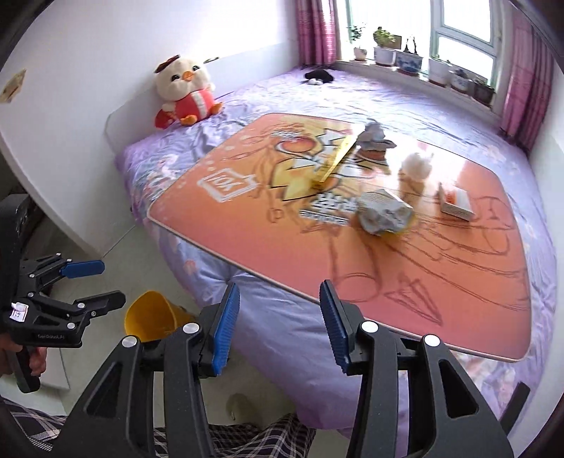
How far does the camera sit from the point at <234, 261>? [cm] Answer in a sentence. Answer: It's 21.7 cm away.
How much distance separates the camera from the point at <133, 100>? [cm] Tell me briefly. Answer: Roughly 89.6 cm.
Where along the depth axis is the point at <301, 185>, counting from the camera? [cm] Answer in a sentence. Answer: I'd say 28.3 cm.
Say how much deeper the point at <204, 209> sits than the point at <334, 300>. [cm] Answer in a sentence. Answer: The gap is 17.7 cm.
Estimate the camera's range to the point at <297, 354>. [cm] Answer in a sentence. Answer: The point at <297, 354> sits about 35.7 cm away.
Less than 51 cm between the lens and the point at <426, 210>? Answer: yes
